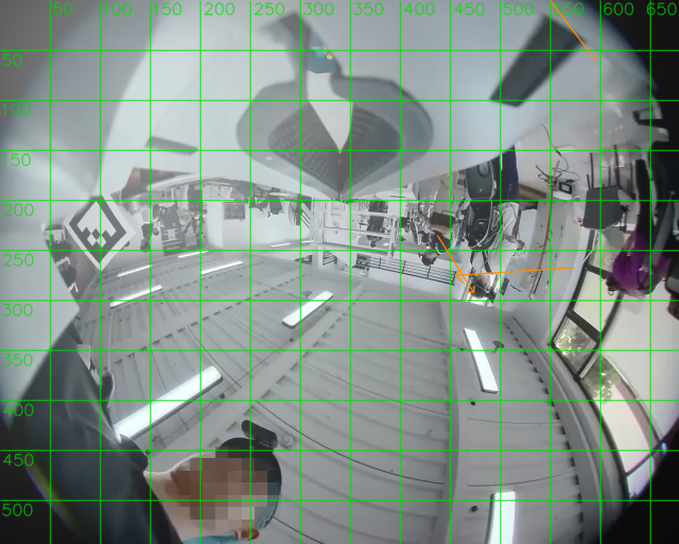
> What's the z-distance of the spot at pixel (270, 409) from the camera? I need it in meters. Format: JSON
{"estimate_m": 1.24}
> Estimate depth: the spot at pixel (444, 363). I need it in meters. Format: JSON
{"estimate_m": 1.89}
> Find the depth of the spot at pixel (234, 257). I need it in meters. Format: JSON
{"estimate_m": 4.33}
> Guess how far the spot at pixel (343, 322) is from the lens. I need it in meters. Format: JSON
{"estimate_m": 2.79}
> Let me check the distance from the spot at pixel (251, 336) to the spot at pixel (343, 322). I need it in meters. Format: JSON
{"estimate_m": 1.57}
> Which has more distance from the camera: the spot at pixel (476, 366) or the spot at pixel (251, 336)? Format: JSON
{"estimate": "spot at pixel (251, 336)"}
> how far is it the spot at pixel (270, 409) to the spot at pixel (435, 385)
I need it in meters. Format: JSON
{"estimate_m": 1.90}
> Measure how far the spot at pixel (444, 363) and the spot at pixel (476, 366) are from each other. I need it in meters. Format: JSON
{"estimate_m": 0.56}
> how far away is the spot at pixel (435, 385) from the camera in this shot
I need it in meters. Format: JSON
{"estimate_m": 1.59}
